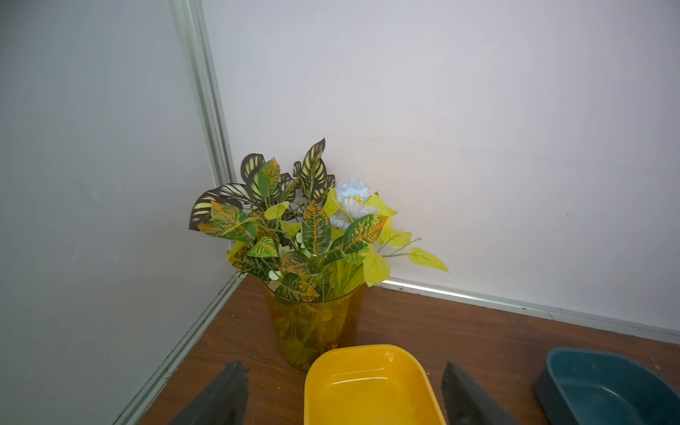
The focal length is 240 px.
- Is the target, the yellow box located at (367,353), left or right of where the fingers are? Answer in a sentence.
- For the yellow box located at (367,353), it's right.
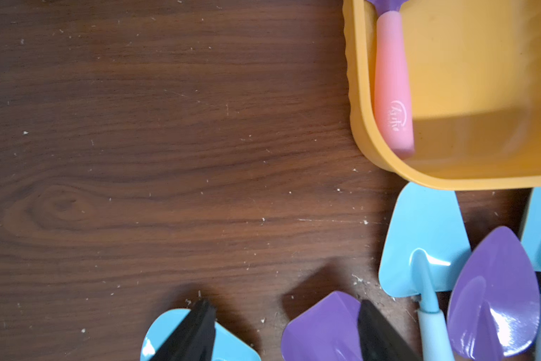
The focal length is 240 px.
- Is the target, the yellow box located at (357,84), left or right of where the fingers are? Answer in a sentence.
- For the yellow box located at (357,84), it's right.
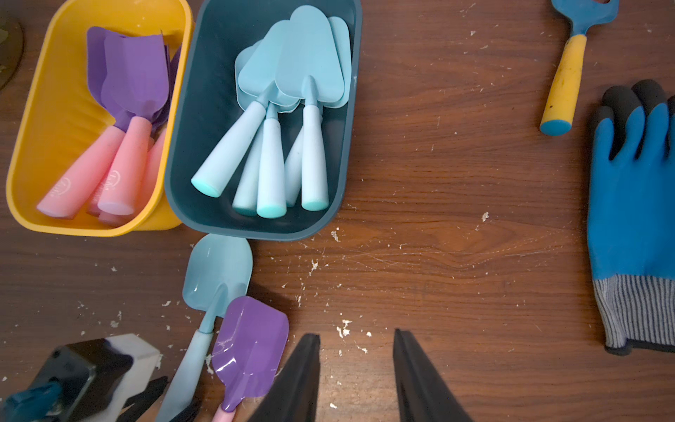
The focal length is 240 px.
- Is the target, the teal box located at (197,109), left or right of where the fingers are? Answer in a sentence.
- For the teal box located at (197,109), it's left.
